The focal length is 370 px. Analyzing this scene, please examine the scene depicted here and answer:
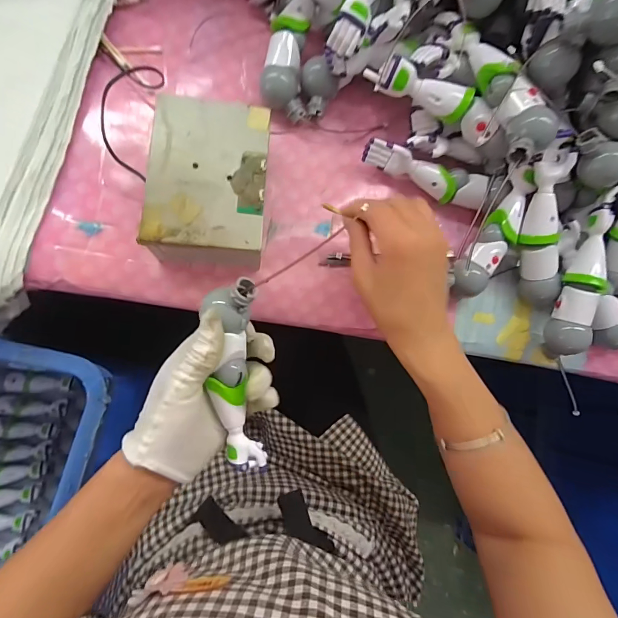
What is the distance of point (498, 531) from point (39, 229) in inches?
18.11

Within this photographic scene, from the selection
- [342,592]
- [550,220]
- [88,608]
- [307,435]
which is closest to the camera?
[342,592]

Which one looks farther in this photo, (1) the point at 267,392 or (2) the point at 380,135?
(2) the point at 380,135

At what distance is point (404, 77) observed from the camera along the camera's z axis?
12.56 inches

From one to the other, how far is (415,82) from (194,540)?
47.3 cm

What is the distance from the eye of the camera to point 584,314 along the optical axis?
33.1cm

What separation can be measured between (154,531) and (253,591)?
0.221 m

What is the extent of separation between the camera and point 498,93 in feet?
1.007

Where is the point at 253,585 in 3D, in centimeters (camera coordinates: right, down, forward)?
(-3.5, 17.6, 23.7)

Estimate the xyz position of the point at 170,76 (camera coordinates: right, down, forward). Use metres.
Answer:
(-0.133, -0.224, 0.360)

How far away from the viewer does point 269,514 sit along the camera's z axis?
1.248 feet

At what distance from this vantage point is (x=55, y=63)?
0.330m

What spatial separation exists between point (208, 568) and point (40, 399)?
526 mm

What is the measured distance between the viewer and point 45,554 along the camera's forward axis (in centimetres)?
25.0

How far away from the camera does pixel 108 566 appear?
27.1cm

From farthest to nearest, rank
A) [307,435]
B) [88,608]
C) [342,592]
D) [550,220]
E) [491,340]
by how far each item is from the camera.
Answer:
[307,435] → [491,340] → [550,220] → [88,608] → [342,592]

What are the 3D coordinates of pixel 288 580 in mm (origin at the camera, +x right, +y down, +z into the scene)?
(-13, 173, 238)

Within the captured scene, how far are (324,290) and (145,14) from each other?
1.050ft

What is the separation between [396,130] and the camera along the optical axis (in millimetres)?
382

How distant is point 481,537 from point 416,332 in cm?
19.1

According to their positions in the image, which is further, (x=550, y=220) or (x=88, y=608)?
(x=550, y=220)

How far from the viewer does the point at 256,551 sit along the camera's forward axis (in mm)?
268

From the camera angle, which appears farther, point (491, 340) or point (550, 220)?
point (491, 340)
